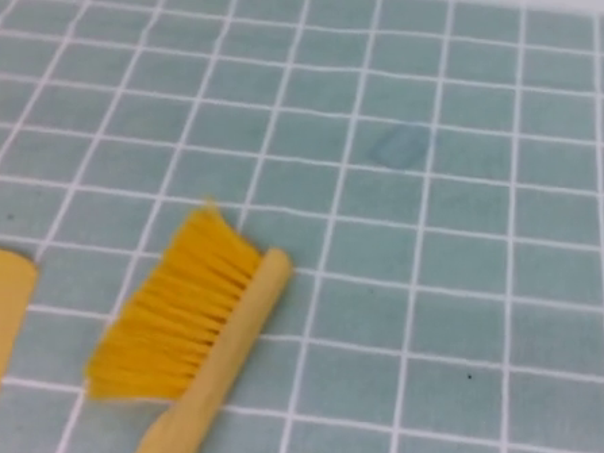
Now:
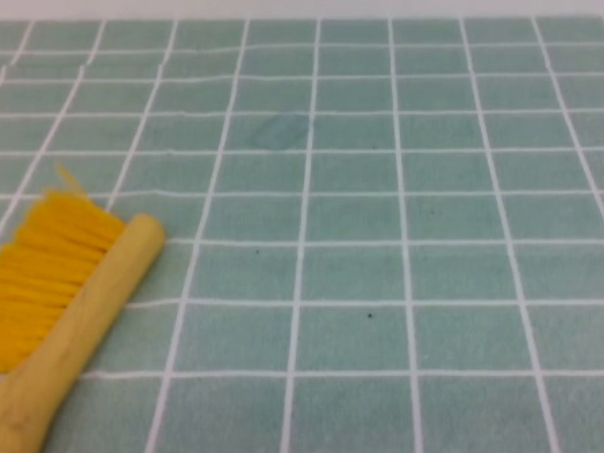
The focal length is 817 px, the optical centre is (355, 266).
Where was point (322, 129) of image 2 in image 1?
[442, 147]
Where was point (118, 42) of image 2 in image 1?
[252, 9]
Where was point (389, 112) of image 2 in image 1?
[510, 134]
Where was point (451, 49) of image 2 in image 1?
[582, 58]
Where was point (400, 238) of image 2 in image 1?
[505, 292]
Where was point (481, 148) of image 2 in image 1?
[595, 190]
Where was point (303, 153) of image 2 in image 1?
[422, 176]
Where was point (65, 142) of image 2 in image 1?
[202, 135]
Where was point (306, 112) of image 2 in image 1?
[428, 124]
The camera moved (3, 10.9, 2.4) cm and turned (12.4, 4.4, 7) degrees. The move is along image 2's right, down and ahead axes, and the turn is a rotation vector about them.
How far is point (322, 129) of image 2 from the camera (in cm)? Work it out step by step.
In image 1: (442, 147)
Lens distortion: small
With the camera's turn undone = (442, 147) rotated by (-12.4, -4.4, -7) degrees = (374, 319)
Disparity in y = 319 - 129 = 190 px
Pixels from centre = 319 - 266 = 53 px
Depth = (focal length * move down - pixels from centre * move ahead) / disparity = (817 * 10.9 - 53 * 2.4) / 190 = (8905.3 - 127.2) / 190 = 8778.1 / 190 = 46.2 cm
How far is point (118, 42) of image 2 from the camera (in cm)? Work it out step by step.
In image 1: (252, 9)
Lens distortion: small
With the camera's turn undone = (252, 9) rotated by (-12.4, -4.4, -7) degrees = (174, 209)
Disparity in y = 209 - 42 = 167 px
Pixels from centre = 209 - 266 = -57 px
Depth = (focal length * move down - pixels from centre * move ahead) / disparity = (817 * 10.9 - (-57) * 2.4) / 167 = (8905.3 - (-136.8)) / 167 = 9042.1 / 167 = 54.1 cm
